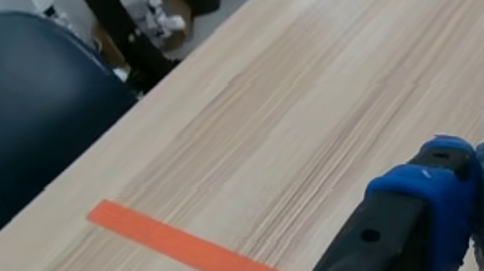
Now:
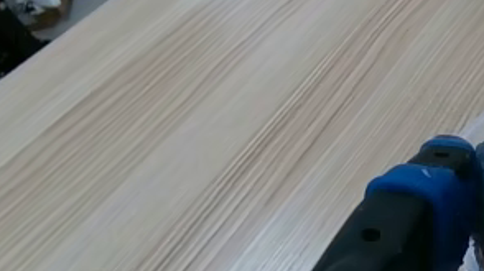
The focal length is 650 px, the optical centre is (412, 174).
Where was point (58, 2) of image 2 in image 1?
[183, 25]
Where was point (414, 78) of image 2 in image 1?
[483, 44]
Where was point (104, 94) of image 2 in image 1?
[245, 78]
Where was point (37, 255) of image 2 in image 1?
[210, 191]
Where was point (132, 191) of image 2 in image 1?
[273, 143]
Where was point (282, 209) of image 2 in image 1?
[383, 147]
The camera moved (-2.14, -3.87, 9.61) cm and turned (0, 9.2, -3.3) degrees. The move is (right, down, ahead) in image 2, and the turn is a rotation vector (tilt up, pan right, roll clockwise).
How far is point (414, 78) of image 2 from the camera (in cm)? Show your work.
Match in image 1: (483, 44)
Lens distortion: small
Without the rotation = (483, 44) rotated by (0, -9.2, 3.3) degrees = (386, 46)
Disparity in y = 46 − 78 = -32 px
Pixels from centre = 46 − 174 = -128 px
Depth = (focal length × move down − pixels from centre × move ahead) / disparity = (650 × (-3.87) − (-128) × 9.61) / (-32) = (-2515.5 − (-1230.08)) / (-32) = -1285.42 / (-32) = 40.2 cm
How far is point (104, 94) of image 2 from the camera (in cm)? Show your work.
Match in image 1: (245, 78)
Lens distortion: small
Without the rotation = (245, 78) rotated by (0, -9.2, 3.3) degrees = (134, 59)
Disparity in y = 59 − 94 = -35 px
Pixels from centre = 59 − 174 = -115 px
Depth = (focal length × move down − pixels from centre × move ahead) / disparity = (650 × (-3.87) − (-115) × 9.61) / (-35) = (-2515.5 − (-1105.15)) / (-35) = -1410.35 / (-35) = 40.3 cm
